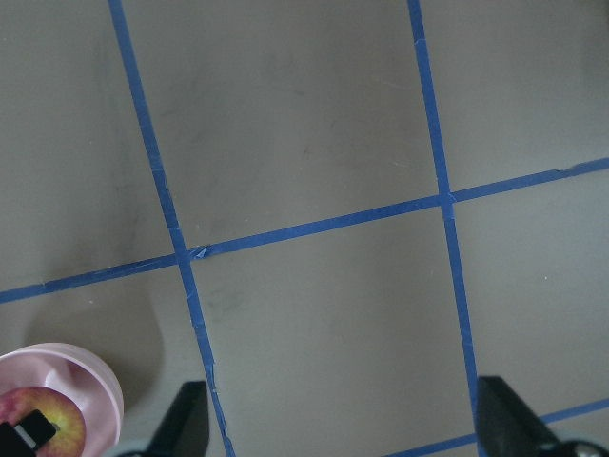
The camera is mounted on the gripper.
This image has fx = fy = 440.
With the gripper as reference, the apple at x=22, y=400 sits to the left.
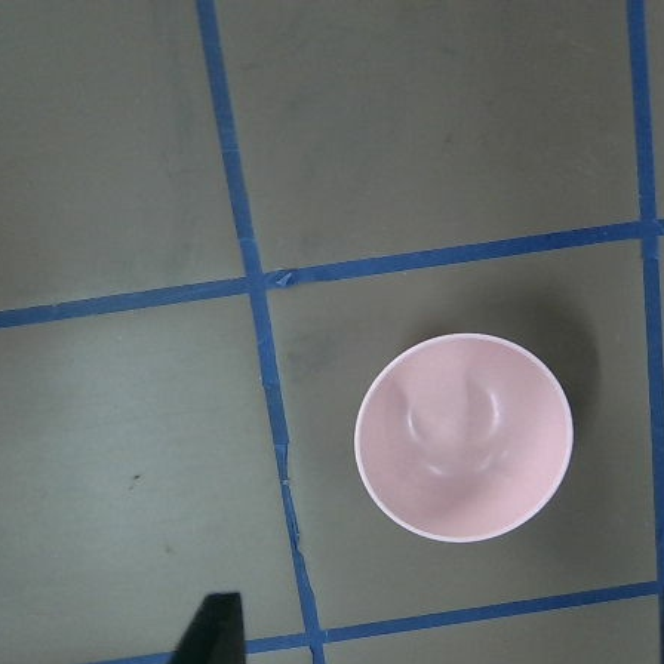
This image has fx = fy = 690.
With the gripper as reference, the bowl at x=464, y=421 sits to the right.
